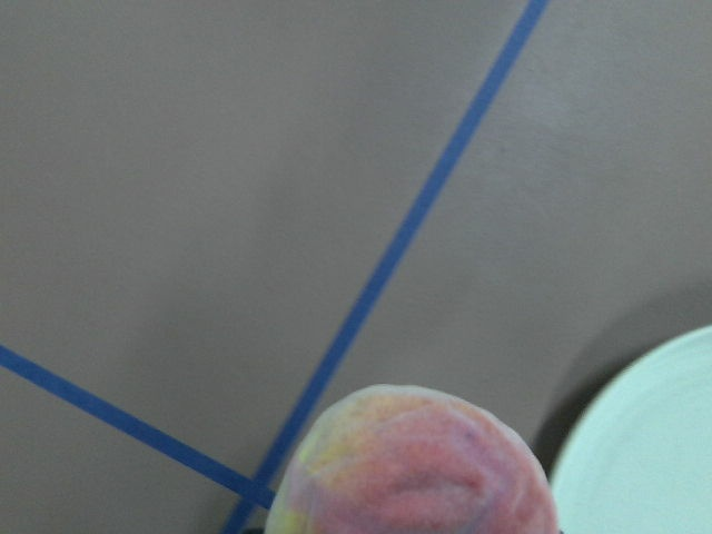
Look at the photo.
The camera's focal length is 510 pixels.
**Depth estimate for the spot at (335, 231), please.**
~289 millimetres

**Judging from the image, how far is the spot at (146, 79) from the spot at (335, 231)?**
~141 millimetres

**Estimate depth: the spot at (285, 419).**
~282 millimetres

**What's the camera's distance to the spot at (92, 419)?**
~283 millimetres

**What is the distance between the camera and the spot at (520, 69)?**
~297 millimetres

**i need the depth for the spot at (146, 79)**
~296 millimetres

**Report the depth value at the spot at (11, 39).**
~297 millimetres

